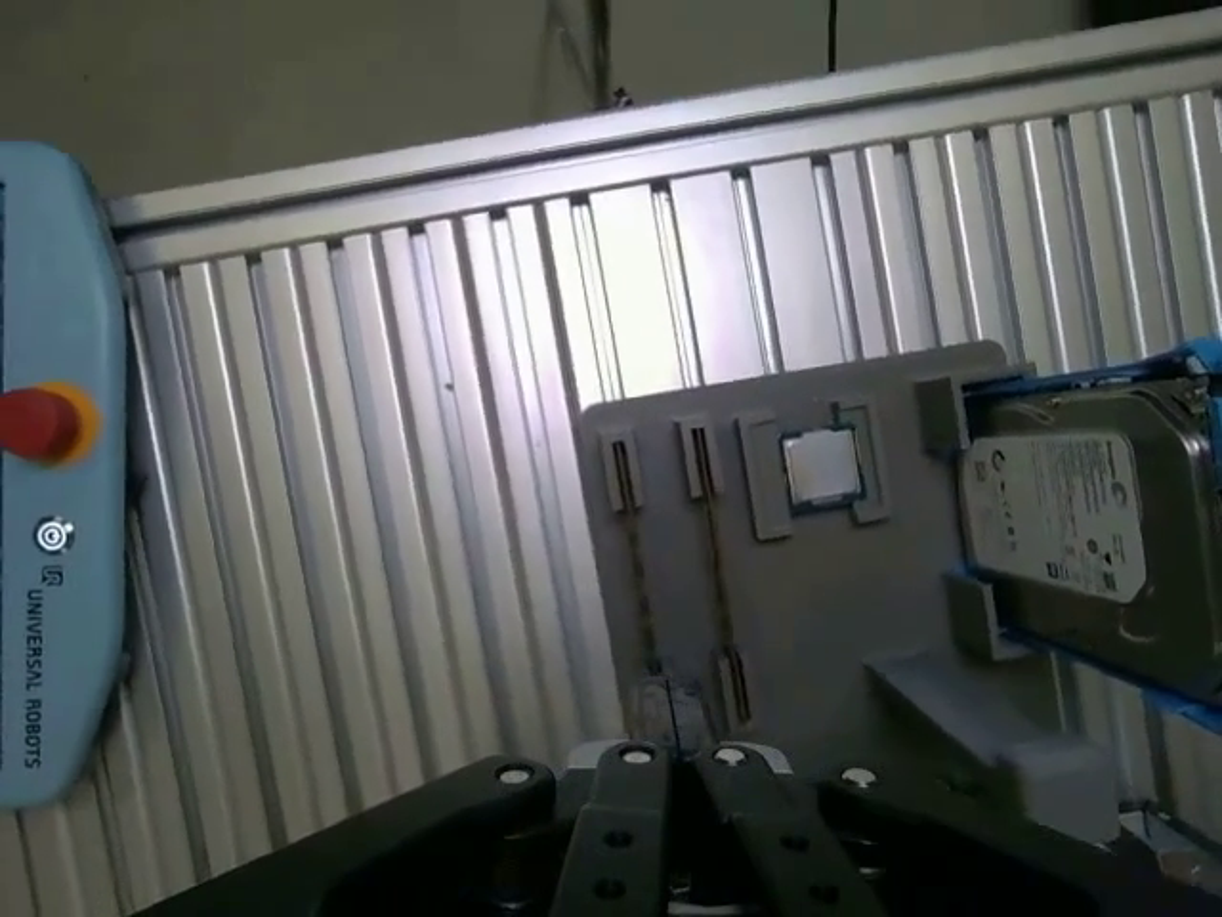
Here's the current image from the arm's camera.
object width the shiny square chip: 3.3 cm.
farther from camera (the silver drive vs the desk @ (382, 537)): The desk.
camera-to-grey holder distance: 35.8 cm.
